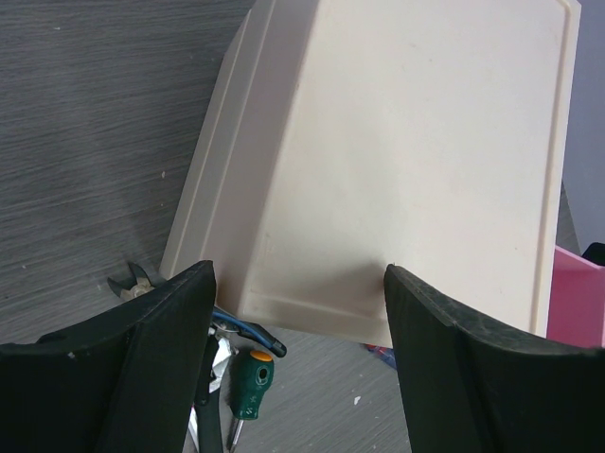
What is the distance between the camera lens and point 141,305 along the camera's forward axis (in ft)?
0.31

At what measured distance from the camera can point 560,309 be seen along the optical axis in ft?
0.83

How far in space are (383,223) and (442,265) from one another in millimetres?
38

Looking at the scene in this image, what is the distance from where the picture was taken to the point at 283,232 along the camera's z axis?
13.0 cm

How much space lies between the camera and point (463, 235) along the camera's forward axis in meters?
0.17

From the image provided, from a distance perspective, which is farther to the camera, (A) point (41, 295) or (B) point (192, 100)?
(B) point (192, 100)

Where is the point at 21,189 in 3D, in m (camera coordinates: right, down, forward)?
(-0.222, -0.029, 0.290)

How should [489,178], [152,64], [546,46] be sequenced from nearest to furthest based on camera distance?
[489,178], [546,46], [152,64]

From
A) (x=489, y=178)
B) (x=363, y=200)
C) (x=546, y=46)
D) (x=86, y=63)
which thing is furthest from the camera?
(x=86, y=63)

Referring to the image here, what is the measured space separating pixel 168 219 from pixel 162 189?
0.03 meters

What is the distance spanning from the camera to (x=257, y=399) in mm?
342

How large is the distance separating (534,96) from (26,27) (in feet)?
1.23

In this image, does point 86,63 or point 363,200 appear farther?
point 86,63

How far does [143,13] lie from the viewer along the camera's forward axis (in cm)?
33.9

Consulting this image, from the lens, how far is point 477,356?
6.9 centimetres

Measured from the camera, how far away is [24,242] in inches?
11.39

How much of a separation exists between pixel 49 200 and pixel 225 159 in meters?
0.19

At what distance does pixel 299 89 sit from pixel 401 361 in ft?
0.34

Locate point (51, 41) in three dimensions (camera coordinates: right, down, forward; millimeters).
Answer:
(-208, -154, 305)

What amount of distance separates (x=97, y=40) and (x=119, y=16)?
0.103 ft

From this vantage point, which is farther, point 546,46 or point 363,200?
point 546,46

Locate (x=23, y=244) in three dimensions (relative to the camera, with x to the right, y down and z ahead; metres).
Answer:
(-0.220, 0.014, 0.289)

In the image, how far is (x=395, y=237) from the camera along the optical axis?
0.15 m
